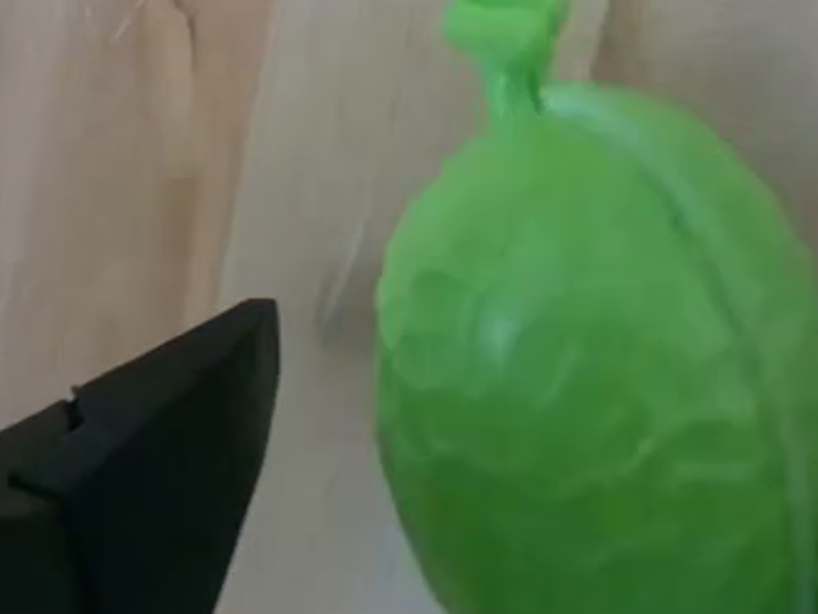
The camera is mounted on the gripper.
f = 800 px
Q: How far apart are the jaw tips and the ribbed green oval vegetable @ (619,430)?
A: 44 mm
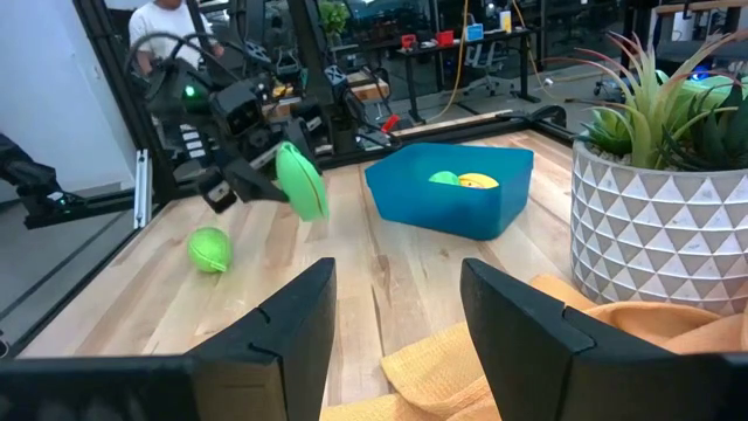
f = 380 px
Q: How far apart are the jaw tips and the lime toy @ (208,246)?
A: 406 mm
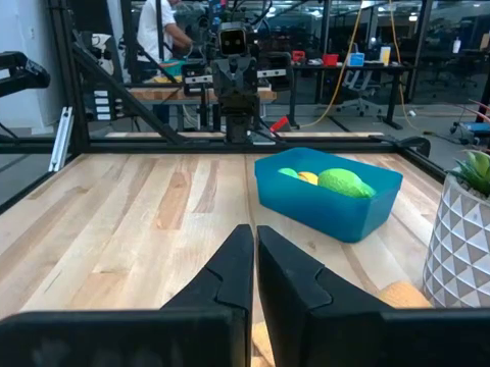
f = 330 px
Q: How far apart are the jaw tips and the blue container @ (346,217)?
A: 333 mm
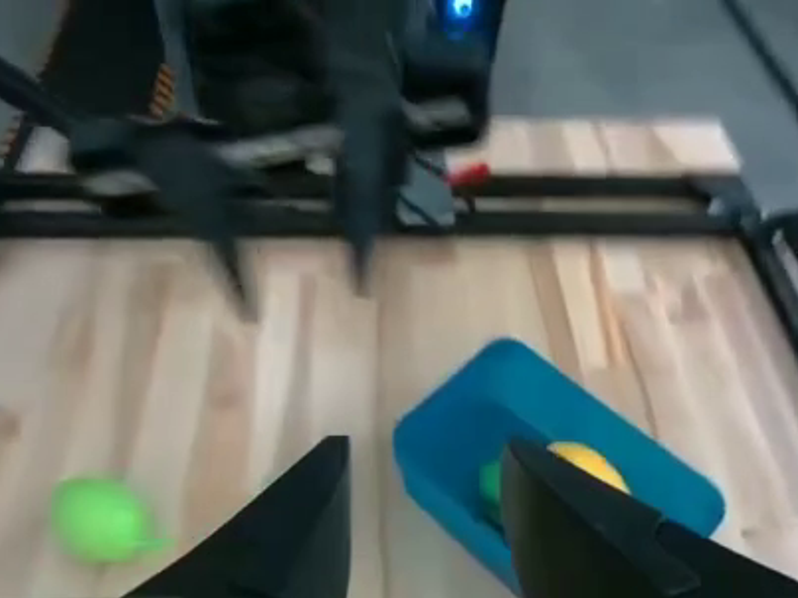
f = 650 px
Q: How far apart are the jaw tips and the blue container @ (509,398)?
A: 396 mm
